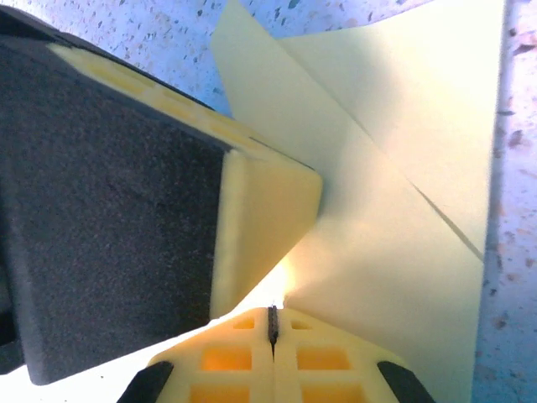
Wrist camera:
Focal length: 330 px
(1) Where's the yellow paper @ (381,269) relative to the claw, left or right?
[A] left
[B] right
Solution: B
